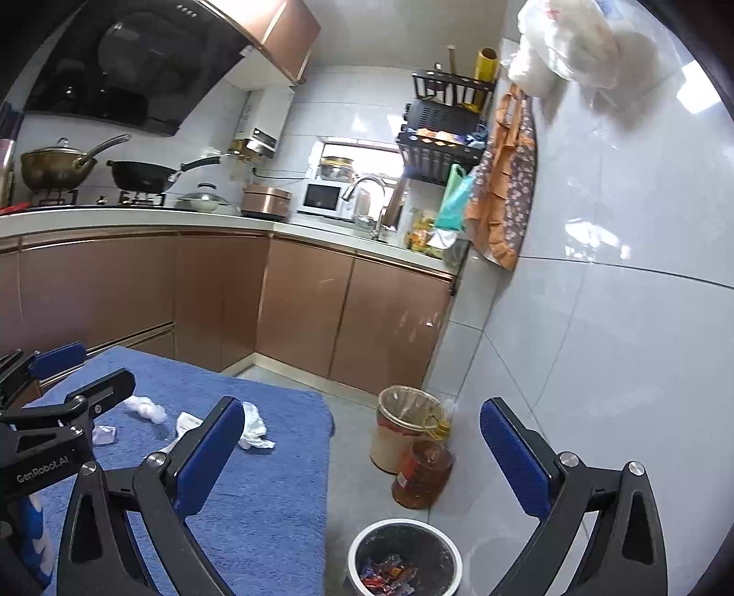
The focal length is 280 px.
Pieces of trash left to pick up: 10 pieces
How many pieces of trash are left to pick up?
There are 10 pieces of trash left to pick up.
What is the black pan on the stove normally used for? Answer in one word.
Cooking
Report the depth value at the tissue seen at (255, 429). (Unit: mm)
406 millimetres
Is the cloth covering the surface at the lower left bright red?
No, that cloth is blue.
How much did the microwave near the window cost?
The photo can't show what the microwave cost.
